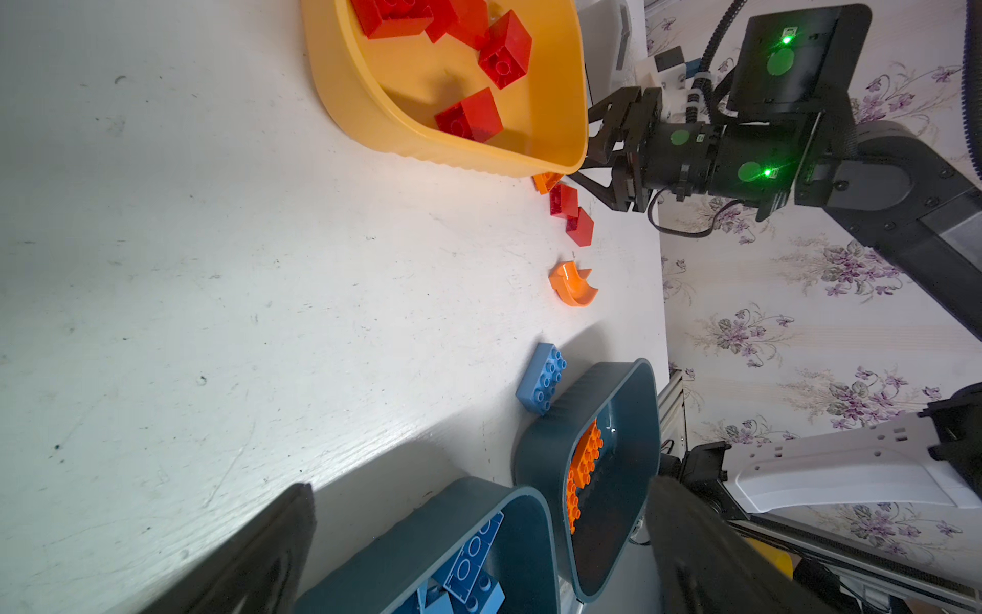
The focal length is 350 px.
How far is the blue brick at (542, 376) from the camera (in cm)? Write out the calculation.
True size ~ 6.7 cm
Endpoints: (528, 410), (556, 347)
Apparent size = sqrt((556 - 528)**2 + (410 - 347)**2) = 69 px
Depth = focal length * true size / apparent size = 350 * 6.7 / 69 = 34.0 cm
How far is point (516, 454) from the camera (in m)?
0.344
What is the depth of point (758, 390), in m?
0.709
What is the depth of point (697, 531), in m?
0.075
